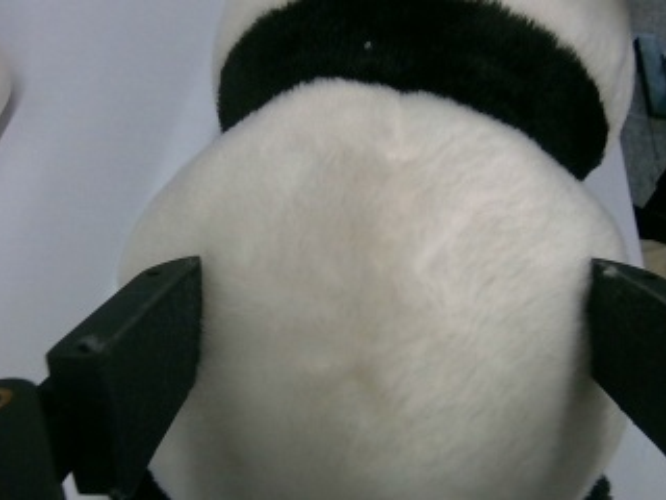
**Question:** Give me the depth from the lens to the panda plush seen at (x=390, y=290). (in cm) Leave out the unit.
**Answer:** 8.4

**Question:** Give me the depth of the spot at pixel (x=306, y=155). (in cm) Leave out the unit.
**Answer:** 9.1

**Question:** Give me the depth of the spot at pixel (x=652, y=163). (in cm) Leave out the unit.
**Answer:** 107.4

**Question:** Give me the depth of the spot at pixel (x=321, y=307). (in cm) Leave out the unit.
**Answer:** 8.6

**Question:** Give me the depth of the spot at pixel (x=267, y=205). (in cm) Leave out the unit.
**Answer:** 9.3

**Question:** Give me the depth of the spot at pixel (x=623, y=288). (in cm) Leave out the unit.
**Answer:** 7.9

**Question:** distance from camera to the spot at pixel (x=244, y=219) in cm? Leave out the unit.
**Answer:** 9.4

